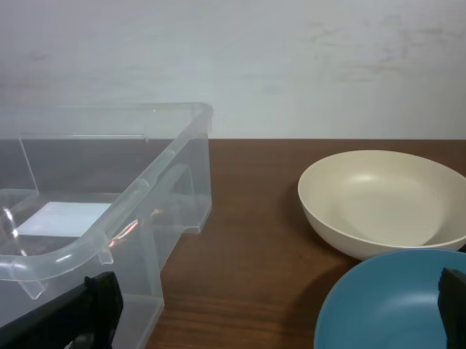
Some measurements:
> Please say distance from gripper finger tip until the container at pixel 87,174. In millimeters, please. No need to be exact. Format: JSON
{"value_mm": 438}
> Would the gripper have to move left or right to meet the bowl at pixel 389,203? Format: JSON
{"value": "right"}
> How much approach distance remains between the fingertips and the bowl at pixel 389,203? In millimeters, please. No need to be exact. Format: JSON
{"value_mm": 286}
